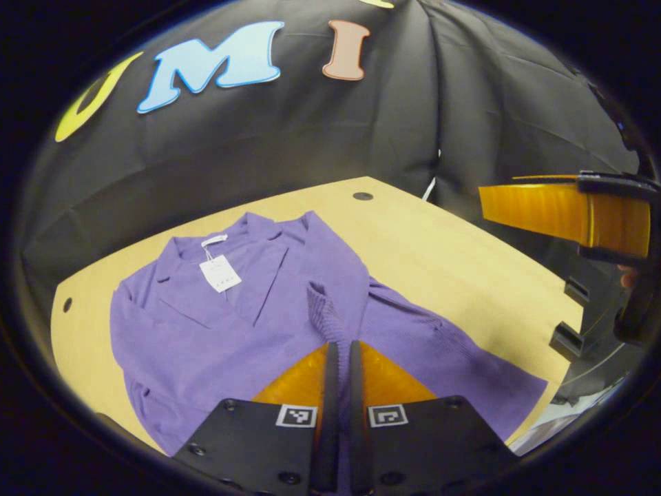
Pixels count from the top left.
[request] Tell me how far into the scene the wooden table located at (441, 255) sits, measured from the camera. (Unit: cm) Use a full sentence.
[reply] Seen from the camera, the wooden table located at (441, 255) lies at a depth of 36.1 cm.
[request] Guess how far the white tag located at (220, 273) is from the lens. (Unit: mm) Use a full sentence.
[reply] The depth of the white tag located at (220, 273) is 331 mm.
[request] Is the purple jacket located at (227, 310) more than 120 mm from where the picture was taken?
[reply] yes
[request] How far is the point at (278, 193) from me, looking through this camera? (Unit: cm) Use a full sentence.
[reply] The estimated depth of the point at (278, 193) from the camera is 62.4 cm.
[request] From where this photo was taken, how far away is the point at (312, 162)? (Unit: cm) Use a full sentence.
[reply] In this image, the depth of the point at (312, 162) is roughly 62.5 cm.
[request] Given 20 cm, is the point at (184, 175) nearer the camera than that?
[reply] no
